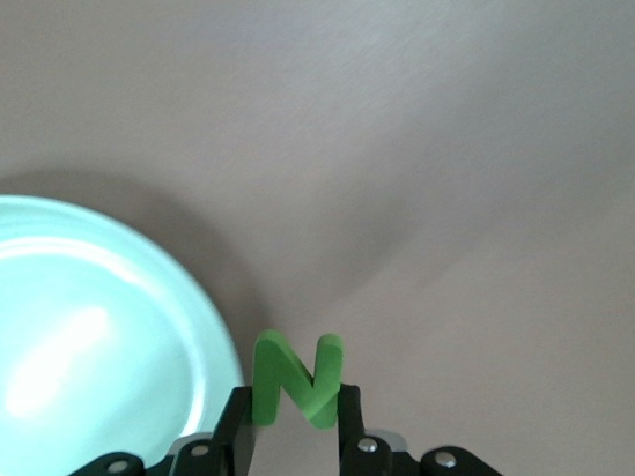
<question>What's the distance from my viewpoint to the spot at (512, 102)? Reply in plain English.</question>
<answer>As far as I can tell, the spot at (512, 102) is 21.8 centimetres from the camera.</answer>
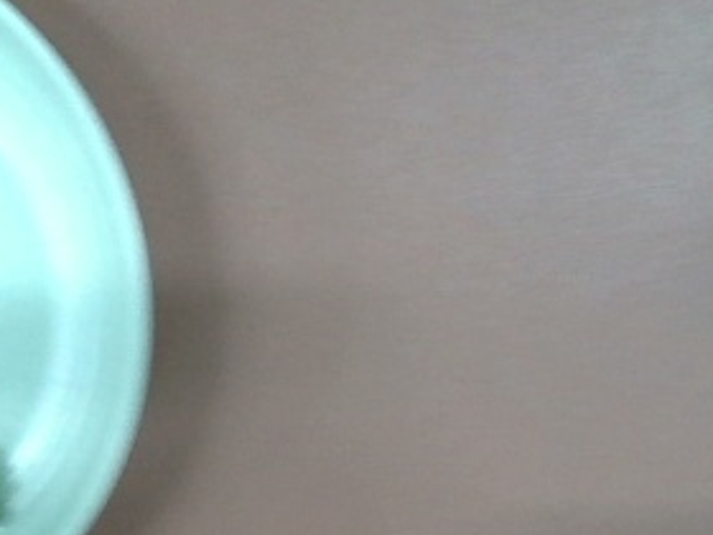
<question>What's the distance from my viewpoint to the spot at (169, 182)? Reply in plain English.</question>
<answer>As far as I can tell, the spot at (169, 182) is 26.8 centimetres from the camera.</answer>
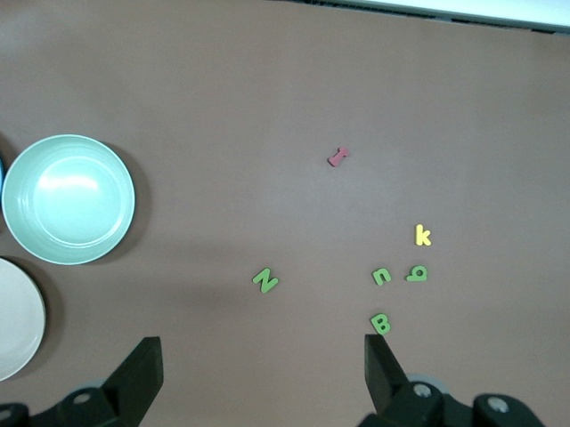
<question>What's the distance from my viewpoint to the spot at (142, 402)? Reply in plain English.</question>
<answer>As far as I can tell, the spot at (142, 402) is 12.8 centimetres from the camera.</answer>
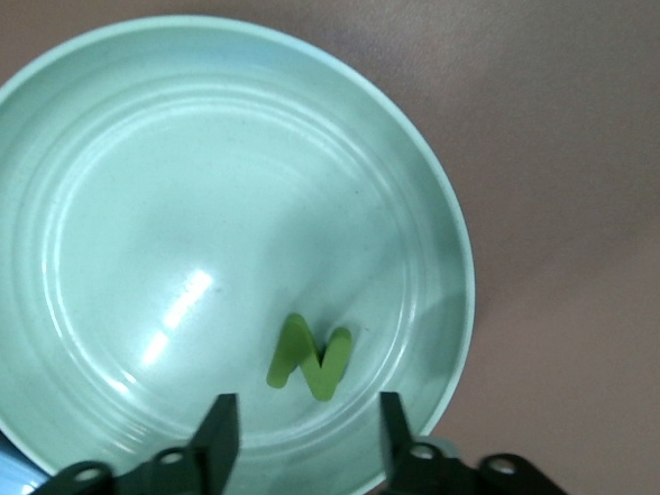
<question>What's the distance from my viewpoint to the spot at (427, 25)? Reply in plain English.</question>
<answer>As far as I can tell, the spot at (427, 25) is 16.2 centimetres from the camera.</answer>
